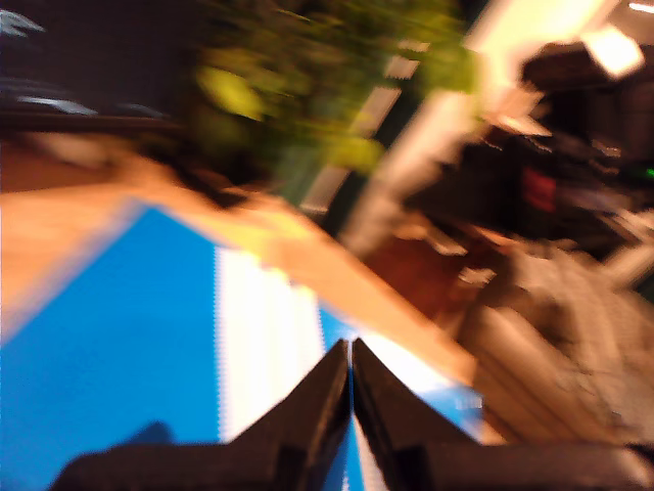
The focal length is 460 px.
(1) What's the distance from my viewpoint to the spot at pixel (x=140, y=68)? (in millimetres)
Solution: about 394 mm
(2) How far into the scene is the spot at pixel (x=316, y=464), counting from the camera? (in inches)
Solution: about 3.1 in
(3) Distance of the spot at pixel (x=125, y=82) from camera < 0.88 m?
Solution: yes
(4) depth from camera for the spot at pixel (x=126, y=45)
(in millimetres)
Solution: about 370 mm
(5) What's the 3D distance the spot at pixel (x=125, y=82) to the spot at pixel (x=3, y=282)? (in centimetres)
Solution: about 19.0 cm
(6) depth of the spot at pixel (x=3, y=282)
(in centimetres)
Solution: about 36.7 cm
